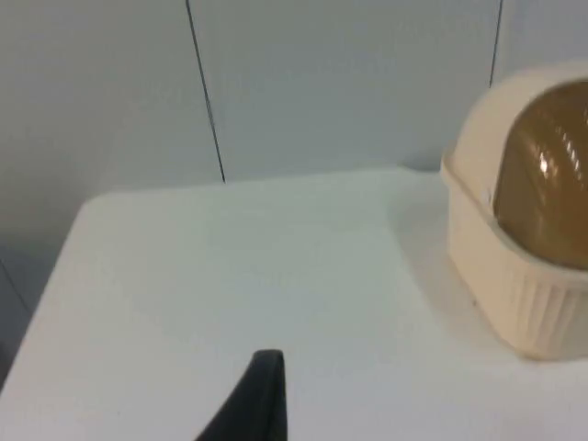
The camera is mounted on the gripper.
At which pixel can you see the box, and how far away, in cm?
[514, 275], 51.4 centimetres
